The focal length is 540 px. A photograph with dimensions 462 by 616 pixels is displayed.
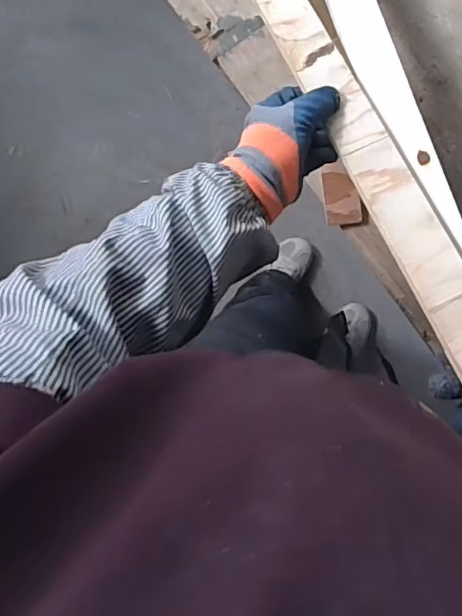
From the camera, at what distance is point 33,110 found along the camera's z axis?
1.350 meters

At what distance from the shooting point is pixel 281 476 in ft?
0.726

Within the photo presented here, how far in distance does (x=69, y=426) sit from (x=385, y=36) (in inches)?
18.25

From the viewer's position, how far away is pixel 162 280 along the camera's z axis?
37.7 centimetres

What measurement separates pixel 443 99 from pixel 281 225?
0.687m

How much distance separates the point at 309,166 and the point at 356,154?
0.057 meters

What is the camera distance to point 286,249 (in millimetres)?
1275

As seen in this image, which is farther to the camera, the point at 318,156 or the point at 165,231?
the point at 318,156

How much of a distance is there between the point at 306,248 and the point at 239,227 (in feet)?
2.931

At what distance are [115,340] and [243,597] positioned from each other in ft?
0.649

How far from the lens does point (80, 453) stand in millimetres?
205

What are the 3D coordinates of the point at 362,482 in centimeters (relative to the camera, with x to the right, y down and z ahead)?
(5.7, 6.9, 23.4)

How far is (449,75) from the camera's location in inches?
24.86

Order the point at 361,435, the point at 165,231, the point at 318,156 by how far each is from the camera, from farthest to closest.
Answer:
the point at 318,156 → the point at 165,231 → the point at 361,435

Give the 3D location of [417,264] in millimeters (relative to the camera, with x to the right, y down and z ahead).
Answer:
(158, -38, 435)

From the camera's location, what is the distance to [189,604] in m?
0.182

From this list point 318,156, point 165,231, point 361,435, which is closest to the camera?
point 361,435

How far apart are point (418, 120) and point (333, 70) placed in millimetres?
95

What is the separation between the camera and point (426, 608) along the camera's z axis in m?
0.207

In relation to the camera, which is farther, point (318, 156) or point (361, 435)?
point (318, 156)

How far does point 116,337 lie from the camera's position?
0.356 metres

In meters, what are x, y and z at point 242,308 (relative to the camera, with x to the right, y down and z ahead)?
(0.022, -0.007, 0.783)
